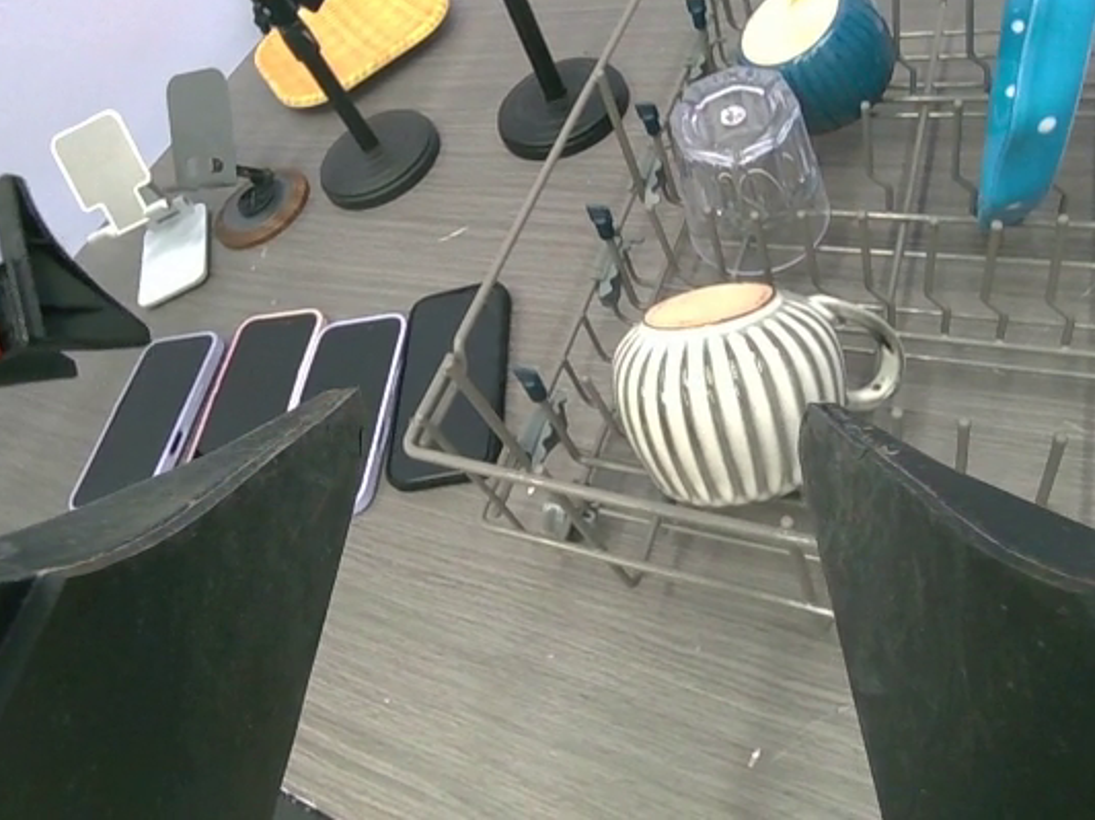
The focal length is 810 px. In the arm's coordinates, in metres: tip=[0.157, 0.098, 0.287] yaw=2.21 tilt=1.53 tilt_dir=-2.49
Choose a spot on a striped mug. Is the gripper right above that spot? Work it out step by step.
Striped mug: pixel (720, 368)
Where the gripper would land: (782, 726)
Offset right in the picture ≈ 0.008 m, after correcting for the viewing angle (in raw pixels, the point is left of the landing spot)
Offset up in the picture ≈ 0.101 m
Picture right, in the arm's axes = (cos(yaw), sin(yaw)) = (cos(2.21), sin(2.21)) = (-0.597, 0.803)
Picture up, in the arm's axes = (-sin(yaw), cos(yaw)) = (-0.803, -0.597)
Move = offset right × picture right + offset up × picture up = 0.008 × (-0.597, 0.803) + 0.101 × (-0.803, -0.597) = (-0.086, -0.054) m
Goal = tip + move = (0.157, 0.098) + (-0.086, -0.054) = (0.071, 0.044) m
Distance to move = √((-0.086)² + (-0.054)²) = 0.102 m
Lined up (within 0.02 m)? 0.102 ≥ 0.02, so no
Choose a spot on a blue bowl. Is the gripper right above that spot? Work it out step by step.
Blue bowl: pixel (820, 29)
Where the gripper would land: (782, 726)
Offset right in the picture ≈ 0.081 m
Offset up in the picture ≈ 0.322 m
Picture right, in the arm's axes = (cos(yaw), sin(yaw)) = (cos(2.21), sin(2.21)) = (-0.597, 0.803)
Picture up, in the arm's axes = (-sin(yaw), cos(yaw)) = (-0.803, -0.597)
Move = offset right × picture right + offset up × picture up = 0.081 × (-0.597, 0.803) + 0.322 × (-0.803, -0.597) = (-0.307, -0.127) m
Goal = tip + move = (0.157, 0.098) + (-0.307, -0.127) = (-0.150, -0.029) m
Distance to move = √((-0.307)² + (-0.127)²) = 0.332 m
Lined up (within 0.02 m)? 0.332 ≥ 0.02, so no
